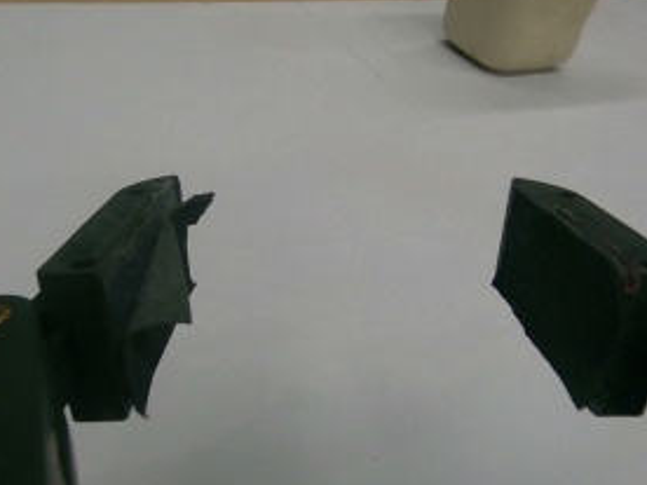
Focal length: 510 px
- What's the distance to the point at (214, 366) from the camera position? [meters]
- 0.158 meters.
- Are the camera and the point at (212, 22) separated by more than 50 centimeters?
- No.
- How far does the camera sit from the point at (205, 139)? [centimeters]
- 25.6 centimeters.
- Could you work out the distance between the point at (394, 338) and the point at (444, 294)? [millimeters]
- 31 millimeters.
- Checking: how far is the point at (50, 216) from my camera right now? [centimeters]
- 19.9 centimeters.
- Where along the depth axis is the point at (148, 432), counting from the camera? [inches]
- 5.5 inches.
